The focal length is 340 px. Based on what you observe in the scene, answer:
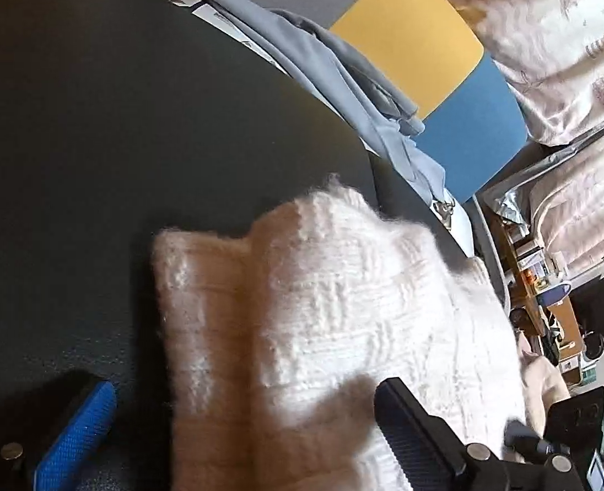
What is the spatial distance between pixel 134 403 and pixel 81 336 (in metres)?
0.033

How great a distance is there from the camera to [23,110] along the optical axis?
12.4 cm

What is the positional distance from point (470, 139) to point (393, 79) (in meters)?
0.345

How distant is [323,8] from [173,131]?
76.0cm

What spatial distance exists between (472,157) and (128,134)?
1.124 meters

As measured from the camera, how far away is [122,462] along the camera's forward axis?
0.293 ft

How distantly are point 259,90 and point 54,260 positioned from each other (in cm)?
25.3

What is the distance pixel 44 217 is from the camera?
0.112 metres

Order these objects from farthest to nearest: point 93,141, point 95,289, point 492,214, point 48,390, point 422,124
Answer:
point 492,214 > point 422,124 > point 93,141 > point 95,289 > point 48,390

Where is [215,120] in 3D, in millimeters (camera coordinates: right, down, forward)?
(-59, -92, 228)

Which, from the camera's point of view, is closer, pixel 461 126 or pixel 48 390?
pixel 48 390

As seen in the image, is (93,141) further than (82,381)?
Yes

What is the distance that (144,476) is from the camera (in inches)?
3.63

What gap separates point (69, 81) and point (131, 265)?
0.131m

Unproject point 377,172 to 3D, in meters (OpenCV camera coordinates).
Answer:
(0.097, -0.092, 0.414)

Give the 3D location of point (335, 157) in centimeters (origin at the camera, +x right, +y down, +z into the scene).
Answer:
(3.5, -8.9, 33.7)

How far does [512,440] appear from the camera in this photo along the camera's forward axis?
0.156 metres

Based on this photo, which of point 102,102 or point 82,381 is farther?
point 102,102

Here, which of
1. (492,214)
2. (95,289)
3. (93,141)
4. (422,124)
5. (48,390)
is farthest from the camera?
(492,214)

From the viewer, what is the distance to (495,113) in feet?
3.082

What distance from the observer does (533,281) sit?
4.568 ft

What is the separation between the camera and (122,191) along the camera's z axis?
14.6cm

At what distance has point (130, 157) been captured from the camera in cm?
16.0
